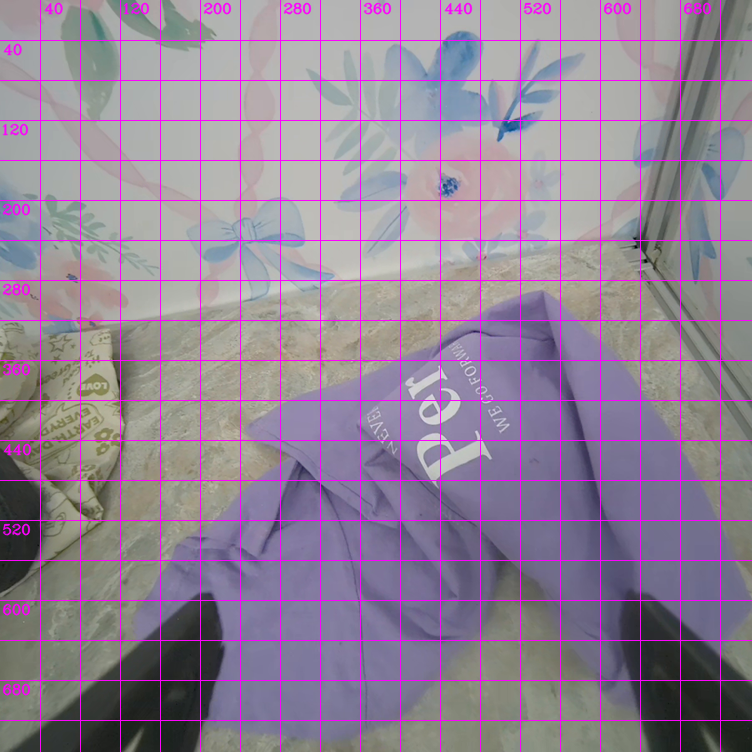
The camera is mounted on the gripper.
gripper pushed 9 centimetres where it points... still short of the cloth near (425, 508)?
Yes

